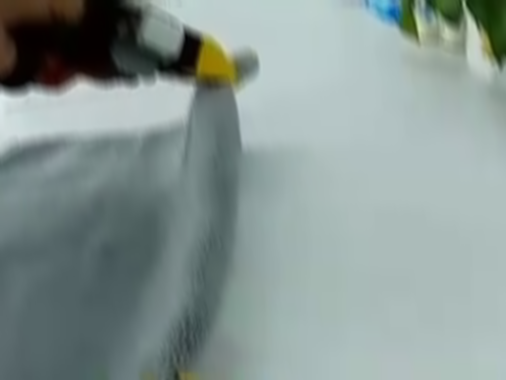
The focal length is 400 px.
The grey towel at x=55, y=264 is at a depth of 282 millimeters.
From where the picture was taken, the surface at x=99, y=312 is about 247 millimeters away.
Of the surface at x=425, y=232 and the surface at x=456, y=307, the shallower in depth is the surface at x=456, y=307.
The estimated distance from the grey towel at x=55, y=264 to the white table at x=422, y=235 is 293 millimeters.
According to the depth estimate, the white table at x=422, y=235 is 296 millimeters from the camera.
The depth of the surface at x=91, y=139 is 433 millimeters.
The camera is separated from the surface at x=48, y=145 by 431 millimeters.
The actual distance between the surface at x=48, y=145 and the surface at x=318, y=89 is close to 349 millimeters.
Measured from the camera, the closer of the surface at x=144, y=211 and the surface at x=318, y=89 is the surface at x=144, y=211.
